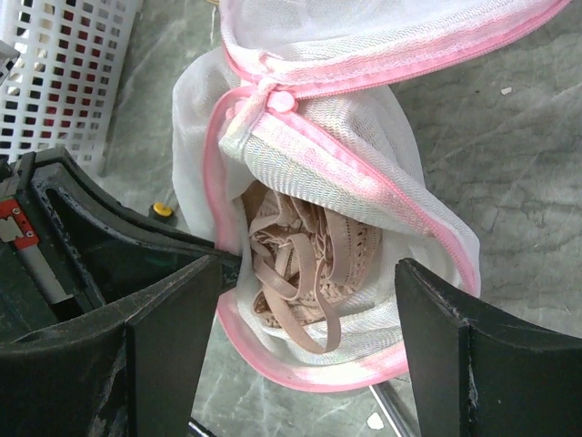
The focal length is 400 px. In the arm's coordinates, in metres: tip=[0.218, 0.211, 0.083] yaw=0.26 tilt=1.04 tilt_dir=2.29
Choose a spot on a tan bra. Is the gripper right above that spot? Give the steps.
Tan bra: pixel (314, 248)
Where the gripper would land: (340, 261)
Error right in the picture ≈ -0.017 m
Error up in the picture ≈ 0.005 m
Picture right, in the arm's axes = (cos(yaw), sin(yaw)) = (cos(0.26), sin(0.26)) = (0.966, 0.257)
Picture up, in the arm's axes = (-sin(yaw), cos(yaw)) = (-0.257, 0.966)
Move = error right * picture right + error up * picture up = -0.017 * (0.966, 0.257) + 0.005 * (-0.257, 0.966) = (-0.018, 0.000) m
Target = tip + move = (0.218, 0.211) + (-0.018, 0.000) = (0.200, 0.211) m
Length of the move = sqrt((-0.018)^2 + 0.000^2) = 0.018 m
Lined up (within 0.02 m)? 0.018 < 0.02, so yes
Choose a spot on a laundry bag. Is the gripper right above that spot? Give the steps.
Laundry bag: pixel (300, 190)
Where the gripper would land: (340, 261)
Error right in the picture ≈ 0.003 m
Error up in the picture ≈ 0.027 m
Picture right, in the arm's axes = (cos(yaw), sin(yaw)) = (cos(0.26), sin(0.26)) = (0.966, 0.257)
Picture up, in the arm's axes = (-sin(yaw), cos(yaw)) = (-0.257, 0.966)
Move = error right * picture right + error up * picture up = 0.003 * (0.966, 0.257) + 0.027 * (-0.257, 0.966) = (-0.004, 0.027) m
Target = tip + move = (0.218, 0.211) + (-0.004, 0.027) = (0.214, 0.238) m
Length of the move = sqrt((-0.004)^2 + 0.027^2) = 0.027 m
Lined up (within 0.02 m)? 0.027 >= 0.02, so no
